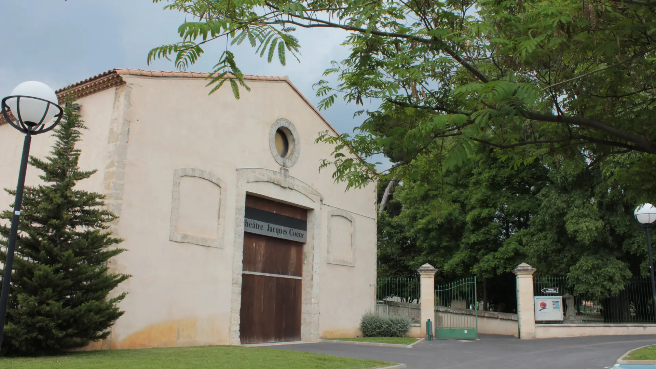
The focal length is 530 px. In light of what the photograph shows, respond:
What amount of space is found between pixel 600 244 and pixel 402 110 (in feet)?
58.7

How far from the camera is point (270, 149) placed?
1583 cm

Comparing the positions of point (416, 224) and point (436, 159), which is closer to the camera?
point (436, 159)

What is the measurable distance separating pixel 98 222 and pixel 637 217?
11.7m

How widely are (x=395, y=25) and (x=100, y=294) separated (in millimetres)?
7171

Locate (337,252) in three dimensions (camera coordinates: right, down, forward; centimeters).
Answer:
(32, 231, 1809)

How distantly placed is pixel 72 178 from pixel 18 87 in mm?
3514

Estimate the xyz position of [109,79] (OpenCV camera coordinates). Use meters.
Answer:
(-4.97, -2.39, 12.16)

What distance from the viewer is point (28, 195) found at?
957cm

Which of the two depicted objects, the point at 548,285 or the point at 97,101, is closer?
the point at 97,101

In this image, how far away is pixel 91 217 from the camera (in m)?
9.92

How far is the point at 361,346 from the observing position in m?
15.2

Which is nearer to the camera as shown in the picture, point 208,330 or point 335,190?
point 208,330

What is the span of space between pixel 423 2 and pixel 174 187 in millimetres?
8672

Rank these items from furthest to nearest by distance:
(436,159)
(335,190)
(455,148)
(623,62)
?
(335,190)
(436,159)
(623,62)
(455,148)

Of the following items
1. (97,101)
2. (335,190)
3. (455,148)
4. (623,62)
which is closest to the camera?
(455,148)

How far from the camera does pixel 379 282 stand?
2142 cm

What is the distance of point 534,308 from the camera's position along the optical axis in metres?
19.0

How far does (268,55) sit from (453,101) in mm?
2969

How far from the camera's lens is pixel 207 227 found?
1367cm

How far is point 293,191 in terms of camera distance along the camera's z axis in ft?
54.2

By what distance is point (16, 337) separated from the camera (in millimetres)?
8562

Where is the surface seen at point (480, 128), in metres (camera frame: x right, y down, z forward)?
(1.36, -0.50, 4.77)
